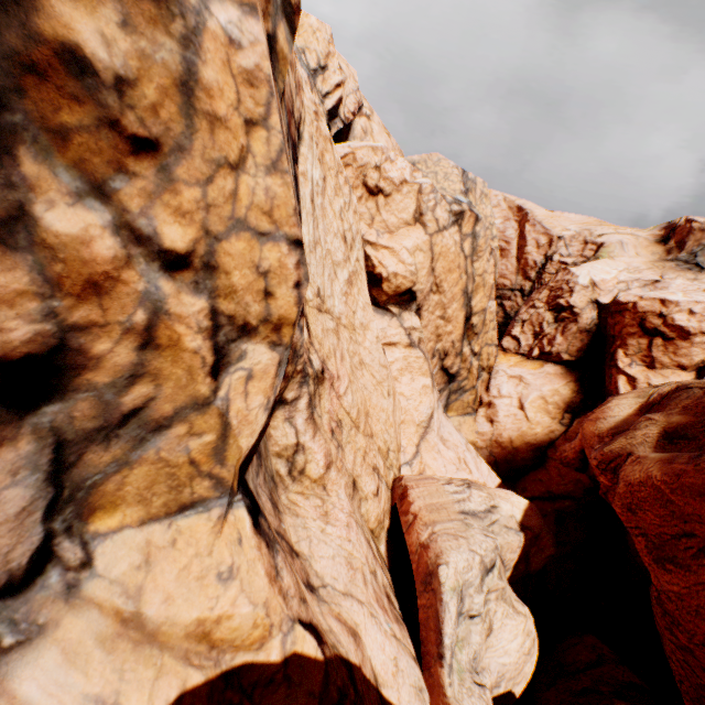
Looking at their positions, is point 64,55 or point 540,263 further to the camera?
point 540,263

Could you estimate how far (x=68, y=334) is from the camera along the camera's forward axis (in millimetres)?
4848

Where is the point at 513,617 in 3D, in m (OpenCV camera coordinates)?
(5.59, 9.17, 12.20)

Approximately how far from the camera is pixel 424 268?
22844 millimetres

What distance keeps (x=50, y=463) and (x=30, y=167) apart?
164 inches

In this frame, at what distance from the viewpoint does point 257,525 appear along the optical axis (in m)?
7.91

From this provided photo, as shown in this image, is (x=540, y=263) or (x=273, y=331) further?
(x=540, y=263)

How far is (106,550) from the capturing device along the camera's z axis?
6.17 metres

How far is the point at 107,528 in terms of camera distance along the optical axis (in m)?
6.30

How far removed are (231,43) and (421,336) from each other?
18.4 meters

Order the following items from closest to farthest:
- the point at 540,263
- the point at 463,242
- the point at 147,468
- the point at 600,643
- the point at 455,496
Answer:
1. the point at 147,468
2. the point at 455,496
3. the point at 600,643
4. the point at 463,242
5. the point at 540,263

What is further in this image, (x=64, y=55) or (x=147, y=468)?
(x=147, y=468)

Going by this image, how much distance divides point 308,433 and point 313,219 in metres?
7.93

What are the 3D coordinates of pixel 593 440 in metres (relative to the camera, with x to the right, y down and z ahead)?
(12.15, 4.42, 17.80)

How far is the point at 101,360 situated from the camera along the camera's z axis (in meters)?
5.21

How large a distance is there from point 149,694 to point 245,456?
3.92m

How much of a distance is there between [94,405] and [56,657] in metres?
3.87

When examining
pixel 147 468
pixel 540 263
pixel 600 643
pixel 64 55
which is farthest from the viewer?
pixel 540 263

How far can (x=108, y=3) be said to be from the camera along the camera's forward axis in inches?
161

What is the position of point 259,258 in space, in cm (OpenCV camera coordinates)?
(-179, -181, 679)

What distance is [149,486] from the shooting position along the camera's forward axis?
21.9 feet

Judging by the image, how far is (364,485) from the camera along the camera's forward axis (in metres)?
13.6

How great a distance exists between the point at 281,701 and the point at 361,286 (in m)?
15.6
